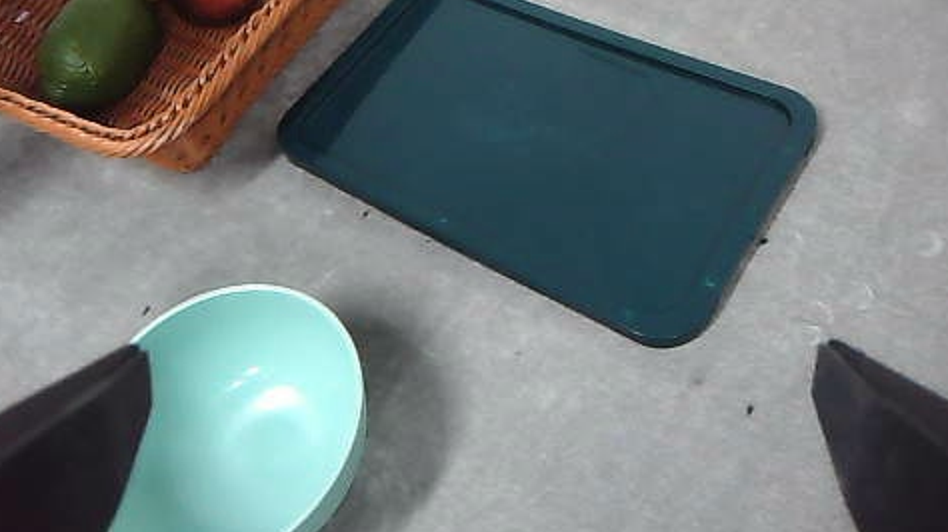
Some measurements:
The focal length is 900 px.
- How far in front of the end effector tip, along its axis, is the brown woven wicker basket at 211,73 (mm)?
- About 356 mm.
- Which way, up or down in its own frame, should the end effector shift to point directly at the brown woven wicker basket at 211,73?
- For pointing at the brown woven wicker basket at 211,73, the required vertical shift in the tool frame is down.
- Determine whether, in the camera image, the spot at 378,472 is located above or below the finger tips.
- In the camera image, the spot at 378,472 is below the finger tips.
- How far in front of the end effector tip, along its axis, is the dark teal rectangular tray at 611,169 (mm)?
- About 330 mm.
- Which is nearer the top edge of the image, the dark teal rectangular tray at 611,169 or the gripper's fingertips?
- The dark teal rectangular tray at 611,169 is closer to the top edge than the gripper's fingertips.
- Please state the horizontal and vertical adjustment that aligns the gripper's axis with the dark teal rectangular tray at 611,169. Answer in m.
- Move the gripper 0.07 m right and 0.10 m down.
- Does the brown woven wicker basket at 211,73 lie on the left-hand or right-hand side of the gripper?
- Left, judging by the image.
